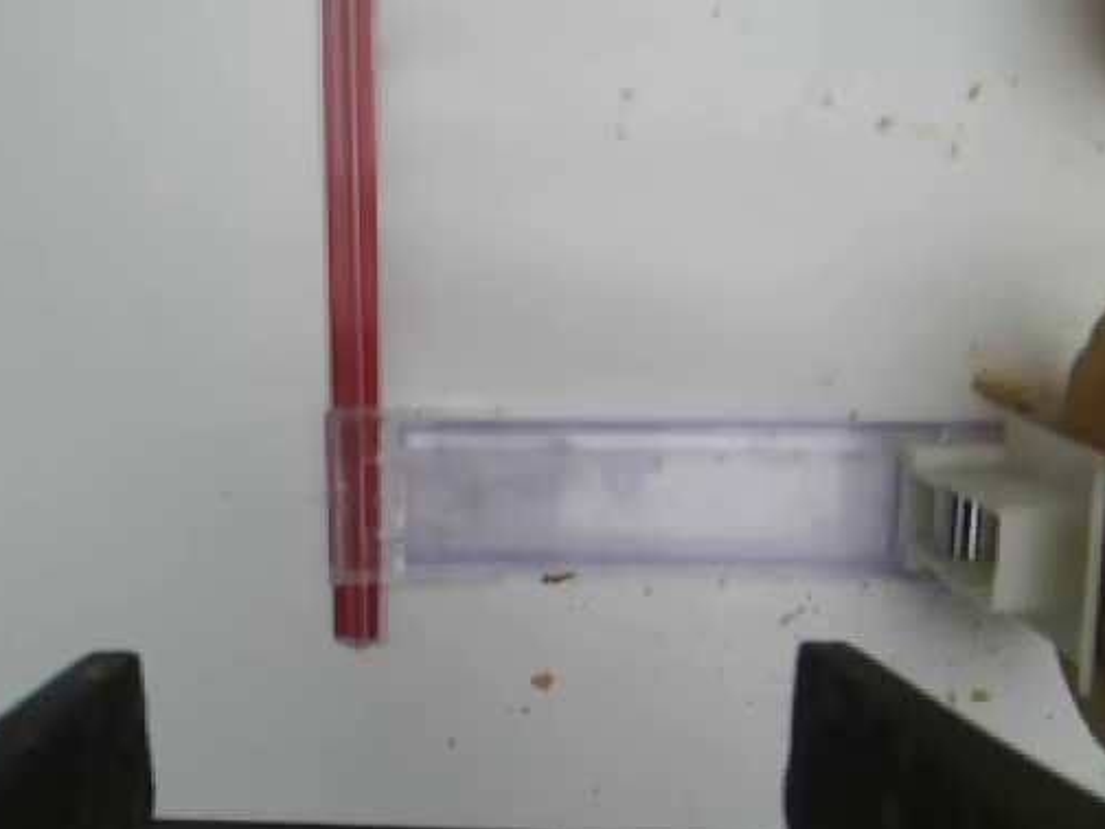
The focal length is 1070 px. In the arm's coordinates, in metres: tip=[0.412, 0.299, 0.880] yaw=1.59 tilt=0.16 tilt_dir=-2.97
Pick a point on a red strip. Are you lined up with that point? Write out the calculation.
Red strip: at (351, 97)
Where the gripper would land: (475, 488)
Offset right in the picture ≈ -0.024 m
Offset up in the picture ≈ 0.080 m
Picture right, in the arm's axes = (cos(yaw), sin(yaw)) = (cos(1.59), sin(1.59)) = (-0.019, 1.000)
Picture up, in the arm's axes = (-sin(yaw), cos(yaw)) = (-1.000, -0.019)
Move = offset right × picture right + offset up × picture up = -0.024 × (-0.019, 1.000) + 0.080 × (-1.000, -0.019) = (-0.080, -0.026) m
Goal = tip + move = (0.412, 0.299) + (-0.080, -0.026) = (0.332, 0.273) m
Distance to move = √((-0.080)² + (-0.026)²) = 0.084 m
Lined up (within 0.02 m)? 0.084 ≥ 0.02, so no
